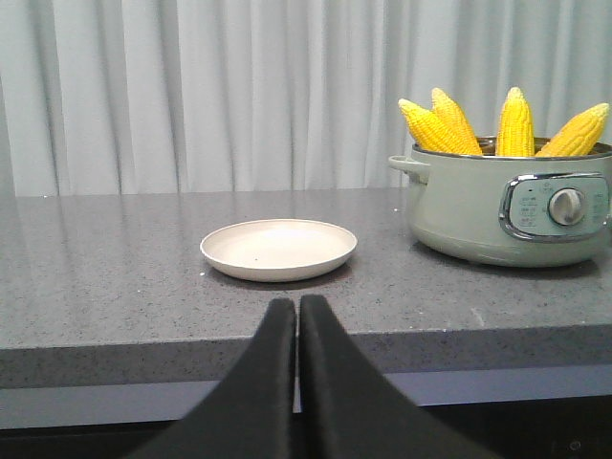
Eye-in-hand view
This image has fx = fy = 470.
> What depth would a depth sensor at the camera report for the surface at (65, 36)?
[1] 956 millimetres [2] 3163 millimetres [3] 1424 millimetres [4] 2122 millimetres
[1] 956 millimetres
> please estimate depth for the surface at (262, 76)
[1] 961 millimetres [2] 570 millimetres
[1] 961 millimetres
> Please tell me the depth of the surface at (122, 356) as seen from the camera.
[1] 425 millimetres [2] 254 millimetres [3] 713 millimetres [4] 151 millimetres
[1] 425 millimetres
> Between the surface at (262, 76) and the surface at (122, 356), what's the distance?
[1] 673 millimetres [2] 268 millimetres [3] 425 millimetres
[1] 673 millimetres
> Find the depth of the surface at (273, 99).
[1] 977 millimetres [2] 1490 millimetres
[1] 977 millimetres
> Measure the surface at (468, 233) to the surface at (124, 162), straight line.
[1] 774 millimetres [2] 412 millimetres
[1] 774 millimetres
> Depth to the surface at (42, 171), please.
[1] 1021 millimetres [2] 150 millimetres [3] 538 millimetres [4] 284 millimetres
[1] 1021 millimetres
